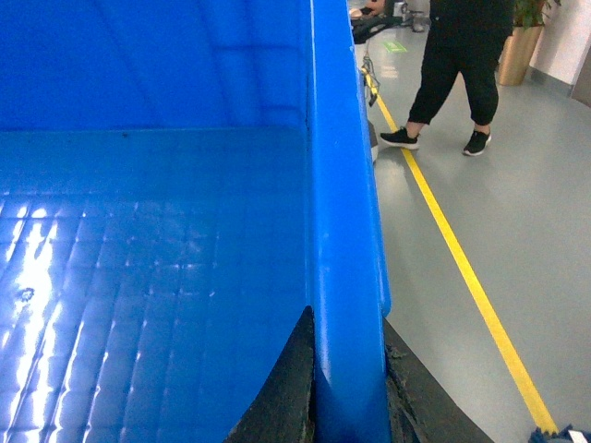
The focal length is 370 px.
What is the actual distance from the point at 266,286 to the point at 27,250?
18.5 cm

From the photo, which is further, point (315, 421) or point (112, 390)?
point (112, 390)

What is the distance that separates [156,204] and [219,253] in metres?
0.068

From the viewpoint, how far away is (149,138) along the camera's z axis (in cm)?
31.8

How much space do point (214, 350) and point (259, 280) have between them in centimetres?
5.2

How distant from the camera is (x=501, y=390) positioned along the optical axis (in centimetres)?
114.3

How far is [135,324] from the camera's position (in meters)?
0.242

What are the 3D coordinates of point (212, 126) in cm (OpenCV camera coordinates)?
(-7.7, -8.8, 31.8)

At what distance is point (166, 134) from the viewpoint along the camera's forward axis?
32.0 centimetres

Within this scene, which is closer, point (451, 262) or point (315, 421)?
point (315, 421)

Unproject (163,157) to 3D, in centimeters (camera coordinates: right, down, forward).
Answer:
(-11.5, -6.0, 30.8)

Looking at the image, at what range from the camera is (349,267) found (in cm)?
9.1

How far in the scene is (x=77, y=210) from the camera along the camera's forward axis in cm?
29.0

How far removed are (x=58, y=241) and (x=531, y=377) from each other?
53.33 inches

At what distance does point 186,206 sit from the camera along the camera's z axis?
28.4 centimetres

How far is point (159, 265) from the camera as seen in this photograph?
0.262 metres

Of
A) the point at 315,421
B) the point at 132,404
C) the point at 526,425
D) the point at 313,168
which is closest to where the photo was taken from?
the point at 315,421
